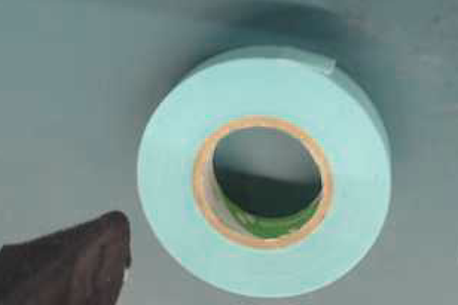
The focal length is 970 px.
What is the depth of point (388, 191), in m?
0.20
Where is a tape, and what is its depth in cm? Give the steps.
Pixel: (287, 90)
Edges: (139, 171), (390, 171)
Size in pixels = 390 - 139 = 251 px
Real size ≈ 5.2 cm
Distance from the camera = focal length · real size / size in pixels = 970 · 5.2 / 251 = 20.1 cm
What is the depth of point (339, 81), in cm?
19.1
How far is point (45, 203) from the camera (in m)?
0.22
